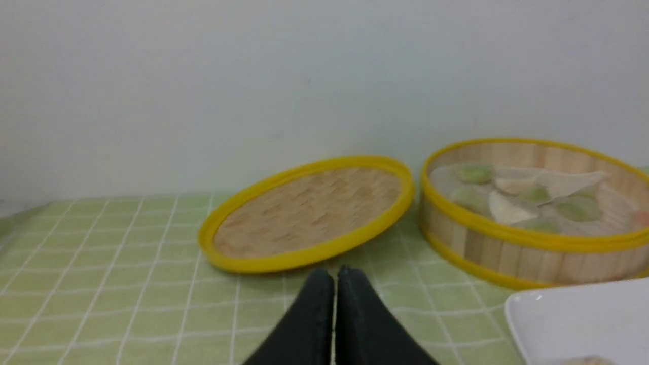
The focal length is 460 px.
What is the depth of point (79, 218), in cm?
60.0
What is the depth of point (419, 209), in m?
0.560
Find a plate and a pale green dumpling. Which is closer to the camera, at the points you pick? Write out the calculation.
Plate: pixel (571, 322), depth: about 40.6 cm
Pale green dumpling: pixel (472, 173), depth: about 61.0 cm
Depths: 40.6 < 61.0
Closer: plate
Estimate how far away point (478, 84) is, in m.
0.621
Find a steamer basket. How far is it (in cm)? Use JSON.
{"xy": [521, 259], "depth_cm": 44.1}
